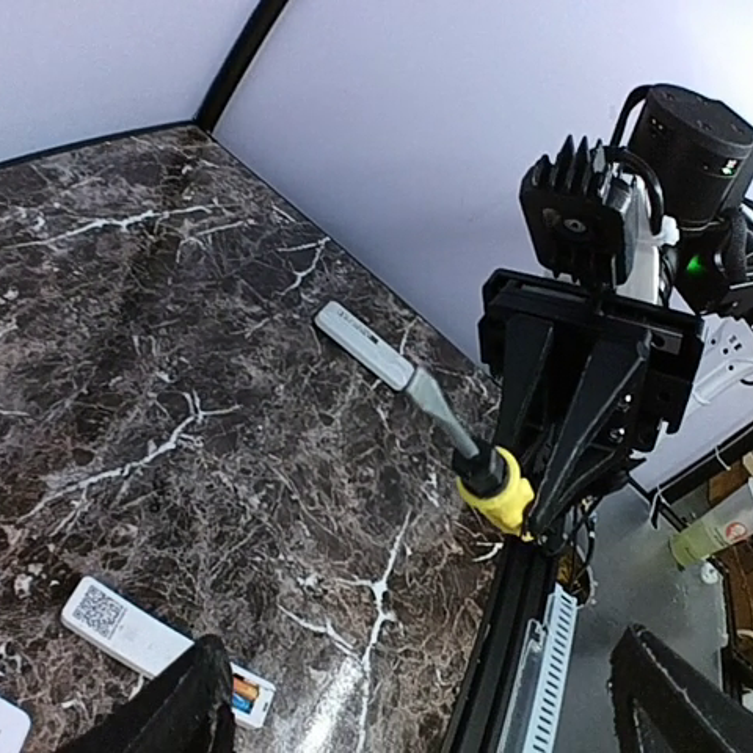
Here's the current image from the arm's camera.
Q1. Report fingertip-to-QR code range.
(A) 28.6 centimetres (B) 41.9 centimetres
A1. (A)

